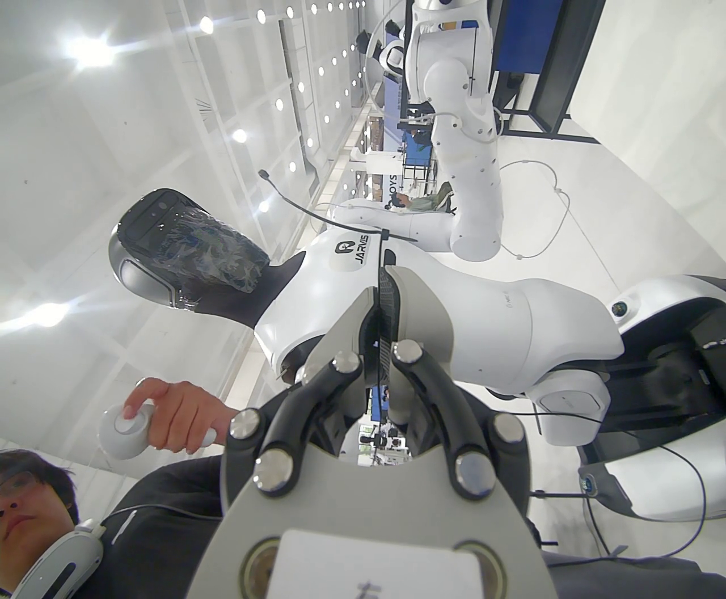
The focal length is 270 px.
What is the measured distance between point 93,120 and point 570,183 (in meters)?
3.89

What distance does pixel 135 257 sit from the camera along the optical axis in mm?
381

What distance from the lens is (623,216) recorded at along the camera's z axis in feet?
4.03

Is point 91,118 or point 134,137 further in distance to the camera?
point 134,137

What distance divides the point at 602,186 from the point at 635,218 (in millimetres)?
322

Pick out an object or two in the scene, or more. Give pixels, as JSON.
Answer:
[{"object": "thin black plastic zip tie", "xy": [385, 234]}]

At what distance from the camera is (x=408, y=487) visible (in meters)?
0.06

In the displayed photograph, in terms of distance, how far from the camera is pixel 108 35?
212.0cm

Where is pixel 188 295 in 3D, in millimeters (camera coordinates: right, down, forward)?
(-290, 14, 435)

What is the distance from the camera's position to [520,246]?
213.6 cm

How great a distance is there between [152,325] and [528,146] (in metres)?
4.23

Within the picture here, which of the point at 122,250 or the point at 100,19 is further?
the point at 100,19

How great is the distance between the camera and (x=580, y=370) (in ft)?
1.54

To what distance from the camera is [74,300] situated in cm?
229.9

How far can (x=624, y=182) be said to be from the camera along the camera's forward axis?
4.112 ft

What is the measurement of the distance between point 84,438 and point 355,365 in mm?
4040

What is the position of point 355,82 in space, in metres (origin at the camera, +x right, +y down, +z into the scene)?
(-0.250, -5.089, 6.591)
